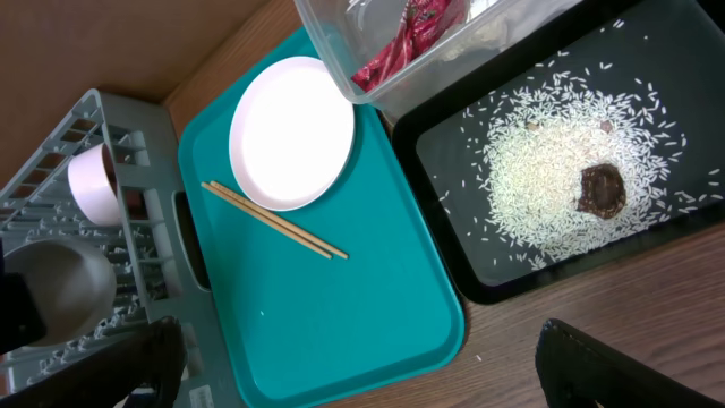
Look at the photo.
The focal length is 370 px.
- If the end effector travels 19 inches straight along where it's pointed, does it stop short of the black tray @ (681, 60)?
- no
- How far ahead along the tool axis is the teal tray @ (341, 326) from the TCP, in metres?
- 0.241 metres ahead.
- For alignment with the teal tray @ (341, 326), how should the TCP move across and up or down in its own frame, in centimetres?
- Go 2.1 centimetres left and 22.3 centimetres down.
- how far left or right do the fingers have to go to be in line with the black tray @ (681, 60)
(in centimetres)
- 24.7 centimetres right.
